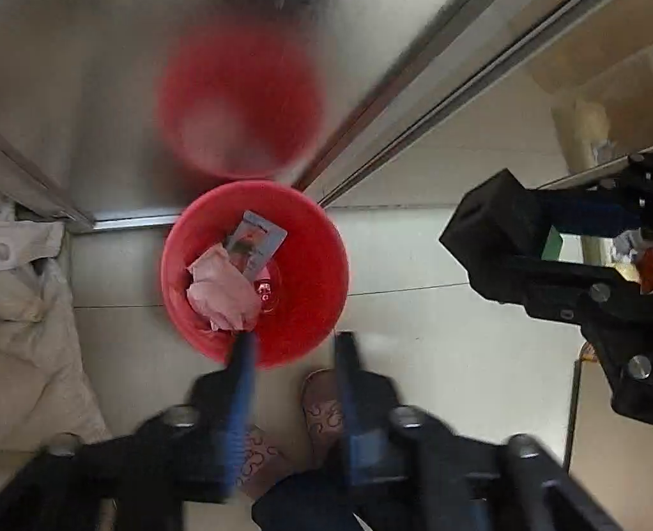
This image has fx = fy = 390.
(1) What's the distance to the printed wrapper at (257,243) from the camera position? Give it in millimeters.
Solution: Roughly 487 millimeters from the viewpoint.
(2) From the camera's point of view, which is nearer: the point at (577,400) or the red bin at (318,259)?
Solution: The red bin at (318,259) is closer.
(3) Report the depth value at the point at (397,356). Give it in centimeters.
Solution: About 68.3 centimeters from the camera.
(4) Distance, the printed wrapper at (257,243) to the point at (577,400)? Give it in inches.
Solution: My estimate is 36.7 inches.
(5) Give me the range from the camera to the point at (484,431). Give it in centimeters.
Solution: Its depth is about 73.6 centimeters.
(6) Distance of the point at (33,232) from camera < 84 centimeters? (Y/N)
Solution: Y
